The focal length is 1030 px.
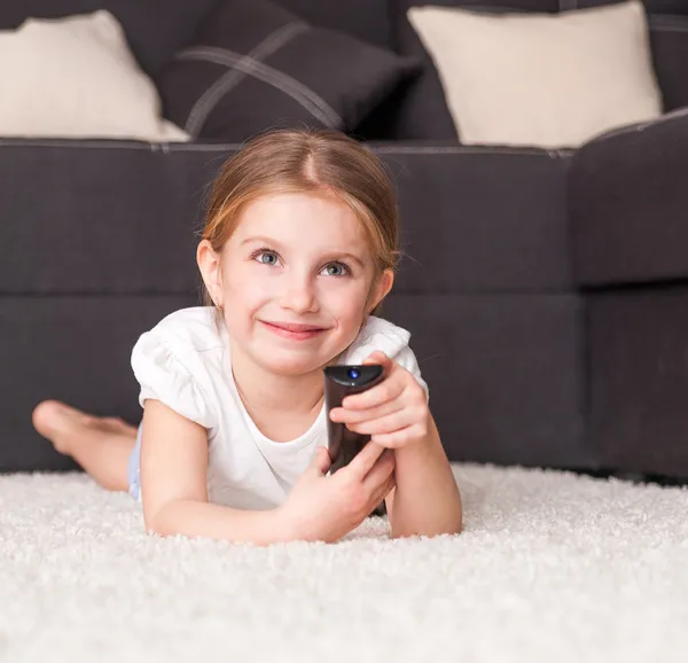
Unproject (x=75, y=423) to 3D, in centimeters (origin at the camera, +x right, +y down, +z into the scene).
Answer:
(-38, 13, 146)

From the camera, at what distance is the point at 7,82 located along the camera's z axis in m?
1.83

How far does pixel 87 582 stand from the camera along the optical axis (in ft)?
2.54

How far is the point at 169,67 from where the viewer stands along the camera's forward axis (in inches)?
83.4

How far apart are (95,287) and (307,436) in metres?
0.50

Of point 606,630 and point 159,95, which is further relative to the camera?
point 159,95

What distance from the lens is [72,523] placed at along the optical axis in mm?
1110

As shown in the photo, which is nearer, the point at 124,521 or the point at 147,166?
the point at 124,521

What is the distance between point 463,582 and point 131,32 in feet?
5.83

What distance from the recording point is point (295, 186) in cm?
108

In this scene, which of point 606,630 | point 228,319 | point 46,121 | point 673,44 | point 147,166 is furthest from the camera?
point 673,44

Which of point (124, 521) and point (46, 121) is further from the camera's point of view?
point (46, 121)

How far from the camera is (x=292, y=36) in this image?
207cm

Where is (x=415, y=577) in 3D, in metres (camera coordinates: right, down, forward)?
(0.05, 0.18, 0.77)

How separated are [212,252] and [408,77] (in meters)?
1.02

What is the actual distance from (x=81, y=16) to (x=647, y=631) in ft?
6.04

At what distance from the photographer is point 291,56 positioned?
2.02m

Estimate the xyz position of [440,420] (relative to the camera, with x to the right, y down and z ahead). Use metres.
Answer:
(0.15, 0.14, 1.59)

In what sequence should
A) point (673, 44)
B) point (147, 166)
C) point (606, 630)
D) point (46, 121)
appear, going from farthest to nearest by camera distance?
point (673, 44) > point (46, 121) > point (147, 166) > point (606, 630)

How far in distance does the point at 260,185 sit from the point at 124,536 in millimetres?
390

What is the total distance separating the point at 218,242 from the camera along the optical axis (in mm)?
1170

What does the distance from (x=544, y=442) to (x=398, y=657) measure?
1059 millimetres

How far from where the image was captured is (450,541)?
0.92m
